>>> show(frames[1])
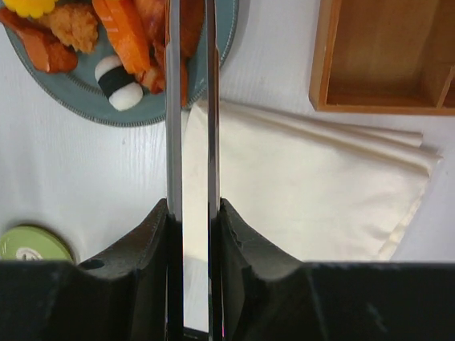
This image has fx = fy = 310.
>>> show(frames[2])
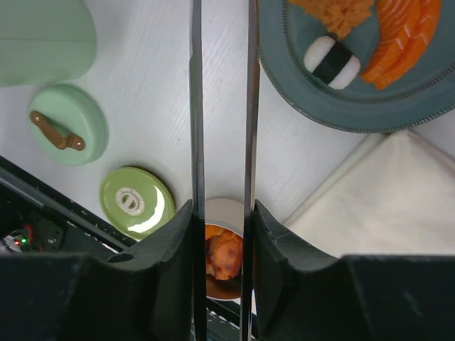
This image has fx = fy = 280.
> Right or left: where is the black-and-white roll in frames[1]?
left
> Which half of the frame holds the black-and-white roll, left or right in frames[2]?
right
